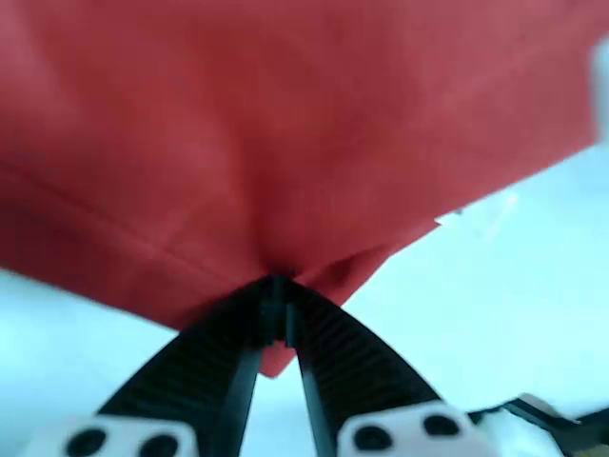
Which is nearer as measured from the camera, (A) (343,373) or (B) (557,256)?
(A) (343,373)

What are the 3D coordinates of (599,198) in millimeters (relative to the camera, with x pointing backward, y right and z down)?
(-125, 85, -9)

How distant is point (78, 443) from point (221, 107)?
0.07 meters

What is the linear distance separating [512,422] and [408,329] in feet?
0.29

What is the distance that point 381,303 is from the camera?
13.9 centimetres

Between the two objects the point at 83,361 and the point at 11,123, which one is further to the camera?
the point at 83,361

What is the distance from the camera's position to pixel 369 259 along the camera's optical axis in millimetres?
130

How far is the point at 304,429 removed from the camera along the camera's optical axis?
0.18m

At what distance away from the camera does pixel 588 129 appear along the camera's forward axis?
0.12 m

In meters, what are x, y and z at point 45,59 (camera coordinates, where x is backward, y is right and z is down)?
(-0.088, -0.053, -0.035)

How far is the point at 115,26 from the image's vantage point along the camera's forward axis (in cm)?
9.0

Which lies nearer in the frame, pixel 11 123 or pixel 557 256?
pixel 11 123

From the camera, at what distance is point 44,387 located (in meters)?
0.14

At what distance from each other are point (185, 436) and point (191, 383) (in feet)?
0.06

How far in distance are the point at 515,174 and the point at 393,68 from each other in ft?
0.16

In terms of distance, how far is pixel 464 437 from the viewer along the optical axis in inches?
2.90

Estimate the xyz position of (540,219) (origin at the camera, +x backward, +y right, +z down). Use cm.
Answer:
(-12.6, 6.9, -0.3)

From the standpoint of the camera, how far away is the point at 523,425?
0.20 metres

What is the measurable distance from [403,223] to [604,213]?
6.1 cm

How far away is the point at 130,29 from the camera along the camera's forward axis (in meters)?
0.09

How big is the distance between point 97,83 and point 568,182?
0.12 meters
